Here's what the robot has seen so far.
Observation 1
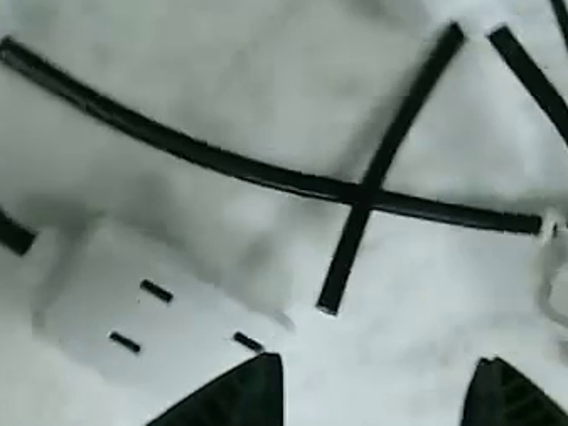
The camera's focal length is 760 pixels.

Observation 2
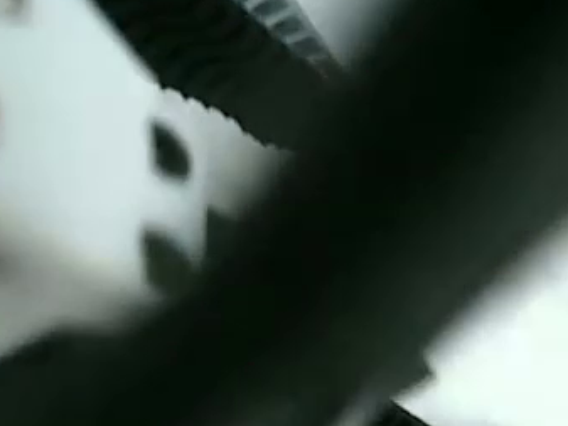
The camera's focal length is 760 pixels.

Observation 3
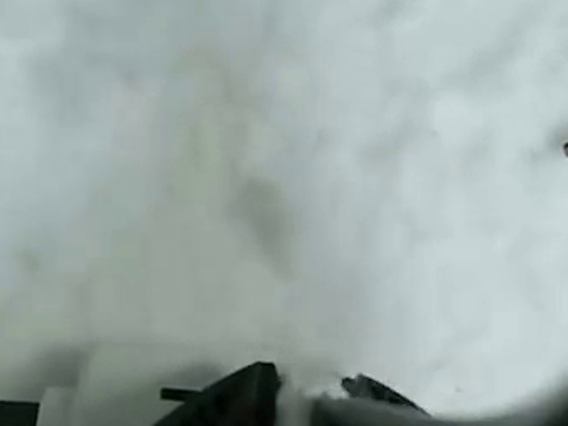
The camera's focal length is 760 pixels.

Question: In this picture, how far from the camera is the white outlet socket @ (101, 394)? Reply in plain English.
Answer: Around 141 mm.

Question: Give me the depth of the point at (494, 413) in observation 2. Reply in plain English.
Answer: 179 mm.

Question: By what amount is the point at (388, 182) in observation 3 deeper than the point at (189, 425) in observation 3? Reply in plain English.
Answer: 43 mm behind.

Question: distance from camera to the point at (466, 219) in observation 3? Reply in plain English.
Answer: Approximately 153 mm.

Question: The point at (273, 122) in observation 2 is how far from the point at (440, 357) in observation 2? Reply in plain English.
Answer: Best guess: 103 mm.

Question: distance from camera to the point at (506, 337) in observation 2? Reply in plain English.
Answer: Estimated at 188 mm.

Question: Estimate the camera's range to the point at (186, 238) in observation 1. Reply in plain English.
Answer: The point at (186, 238) in observation 1 sits about 177 mm away.

